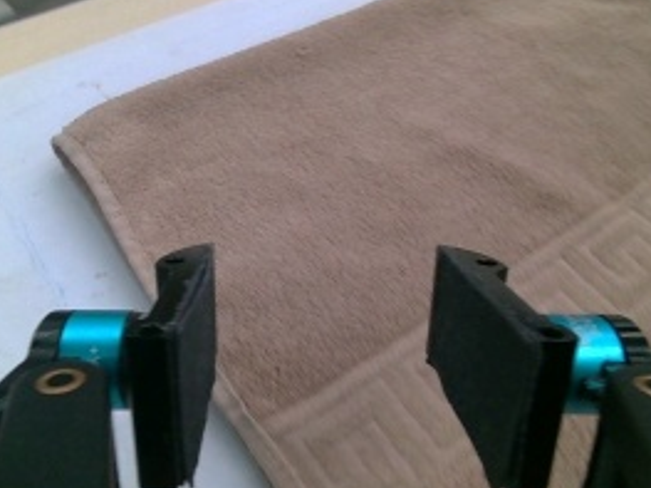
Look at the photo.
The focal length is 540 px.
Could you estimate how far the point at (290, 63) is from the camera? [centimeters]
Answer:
29.6 centimeters
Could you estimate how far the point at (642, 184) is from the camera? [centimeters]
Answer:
27.1 centimeters
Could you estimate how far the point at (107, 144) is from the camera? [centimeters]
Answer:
24.1 centimeters
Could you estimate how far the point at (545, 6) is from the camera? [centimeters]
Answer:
35.1 centimeters
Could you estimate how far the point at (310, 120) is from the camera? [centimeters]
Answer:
27.3 centimeters
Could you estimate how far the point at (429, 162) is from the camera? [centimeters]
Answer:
26.4 centimeters
